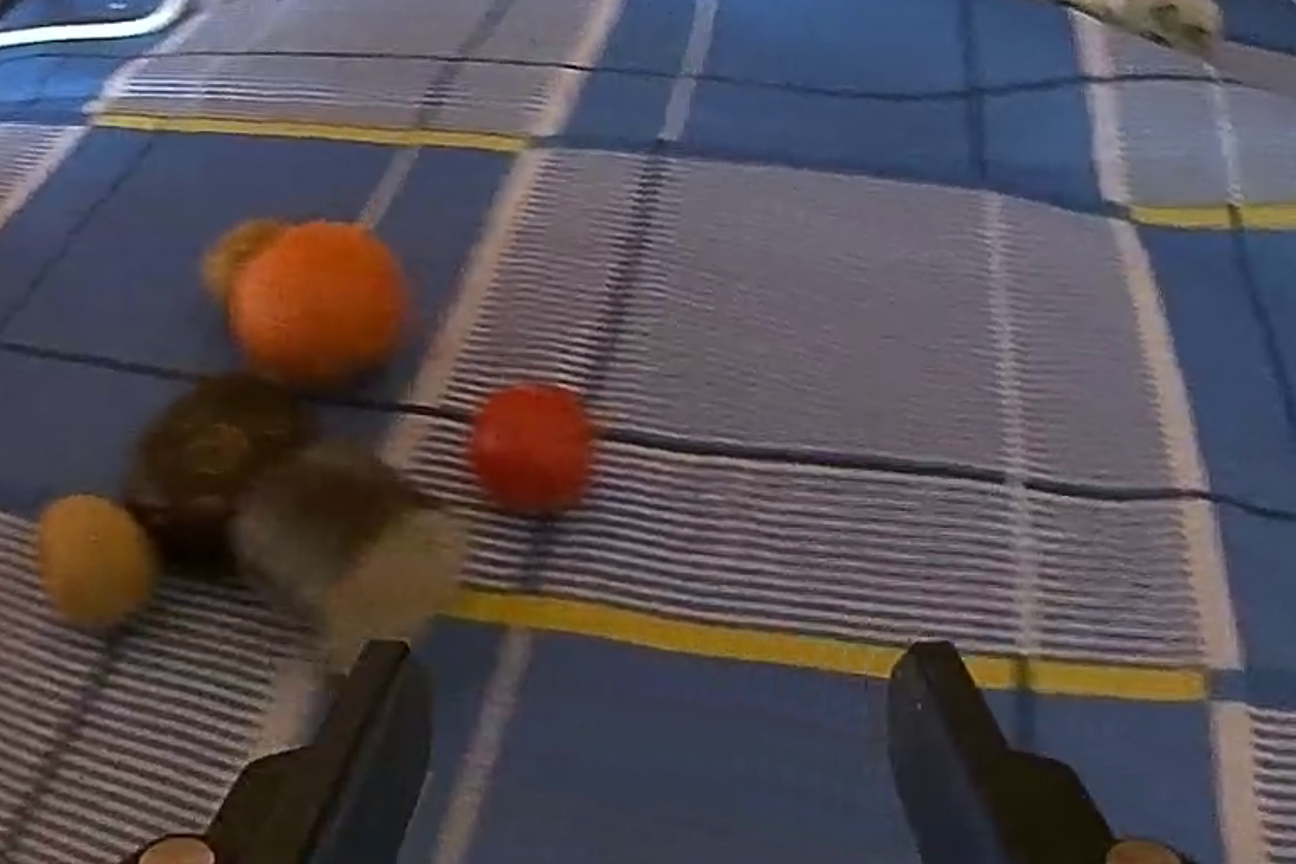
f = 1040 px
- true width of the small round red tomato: 1.0in.
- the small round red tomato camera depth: 7.7in.
